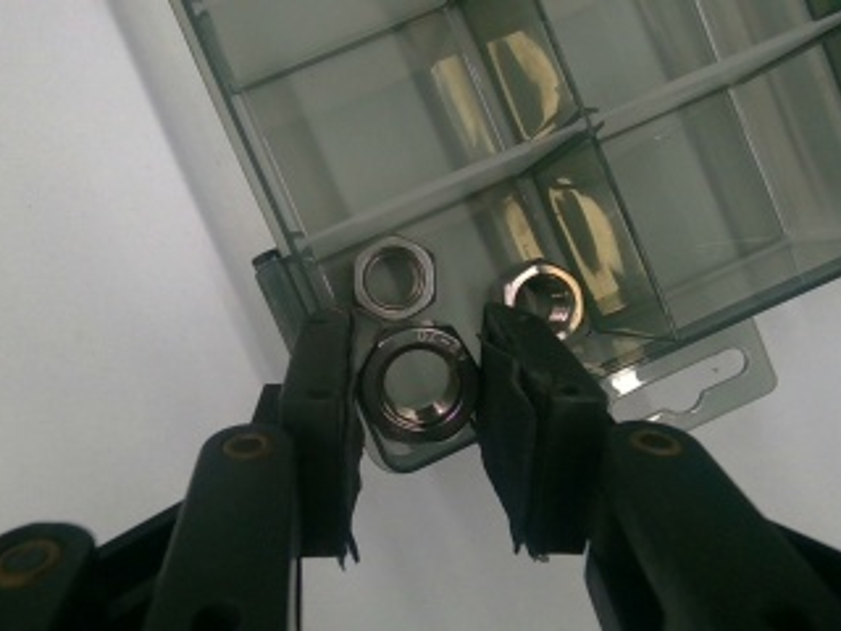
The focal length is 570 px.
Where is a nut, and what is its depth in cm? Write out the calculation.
Pixel: (392, 248)
Opposite edges: (356, 278), (434, 278)
Span in pixels = 434 − 356 = 78 px
Real span ≈ 1.9 cm
Distance from the camera = focal length × real span ÷ span in pixels = 570 × 1.9 ÷ 78 = 13.9 cm
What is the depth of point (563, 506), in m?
0.073
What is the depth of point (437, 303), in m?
0.151
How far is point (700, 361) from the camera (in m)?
0.122
